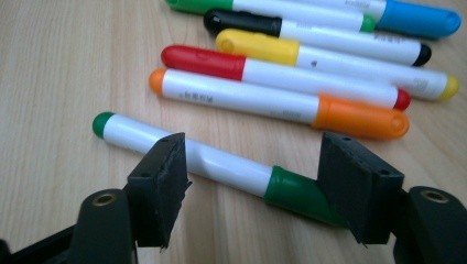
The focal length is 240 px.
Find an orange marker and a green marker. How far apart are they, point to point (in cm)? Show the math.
Orange marker: at (354, 118), depth ≈ 11.7 cm
Green marker: at (289, 190), depth ≈ 10.5 cm
Offset in the image plane ≈ 4.8 cm
Depth offset = 11.7 − 10.5 = 1.2 cm
Total distance = √(offset in the image plane² + depth offset²) = √(4.8² + 1.2²) = 4.9 cm
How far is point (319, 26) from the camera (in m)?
0.141
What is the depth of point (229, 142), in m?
0.126
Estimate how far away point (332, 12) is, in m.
0.146
